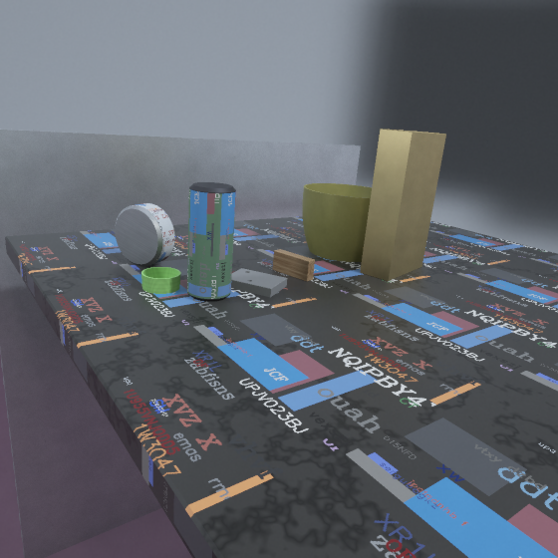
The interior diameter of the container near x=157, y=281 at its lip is 44 mm.
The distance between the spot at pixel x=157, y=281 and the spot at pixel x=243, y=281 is 107 mm.
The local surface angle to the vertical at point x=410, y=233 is 0°.
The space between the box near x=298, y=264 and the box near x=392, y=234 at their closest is 90 mm.
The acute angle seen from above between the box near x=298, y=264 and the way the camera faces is 50°.
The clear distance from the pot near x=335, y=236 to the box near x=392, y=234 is 7 mm.
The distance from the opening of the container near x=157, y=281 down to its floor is 15 mm.
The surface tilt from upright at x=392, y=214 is 0°.
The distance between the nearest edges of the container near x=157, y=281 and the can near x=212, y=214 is 13 mm.
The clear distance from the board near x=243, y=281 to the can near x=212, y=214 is 11 mm.
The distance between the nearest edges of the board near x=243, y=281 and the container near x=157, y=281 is 54 mm.
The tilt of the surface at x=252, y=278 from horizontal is 1°.
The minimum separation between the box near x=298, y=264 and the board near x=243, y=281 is 36 mm.
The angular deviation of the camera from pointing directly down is 71°.
